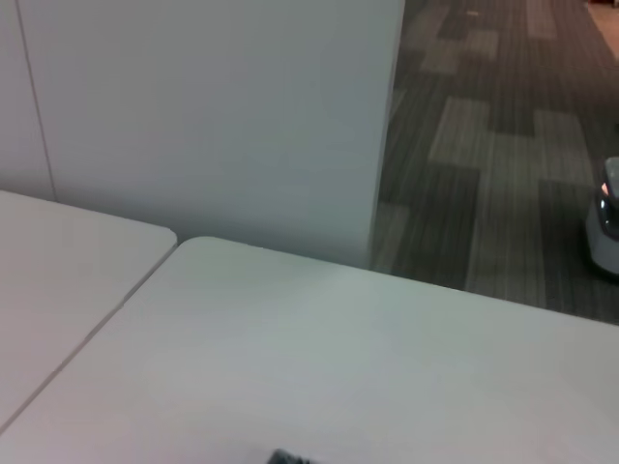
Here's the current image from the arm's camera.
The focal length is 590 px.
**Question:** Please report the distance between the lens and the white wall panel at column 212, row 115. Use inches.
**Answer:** ~24.4 inches

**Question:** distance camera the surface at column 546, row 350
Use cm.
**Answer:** ~52.7 centimetres

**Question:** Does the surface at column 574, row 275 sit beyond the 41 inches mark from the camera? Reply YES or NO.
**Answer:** YES

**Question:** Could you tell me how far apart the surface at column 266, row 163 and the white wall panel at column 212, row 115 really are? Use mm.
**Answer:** ~75 millimetres

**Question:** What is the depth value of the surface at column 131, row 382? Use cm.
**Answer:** ~47.7 centimetres

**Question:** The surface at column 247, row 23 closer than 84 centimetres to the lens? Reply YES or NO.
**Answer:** YES

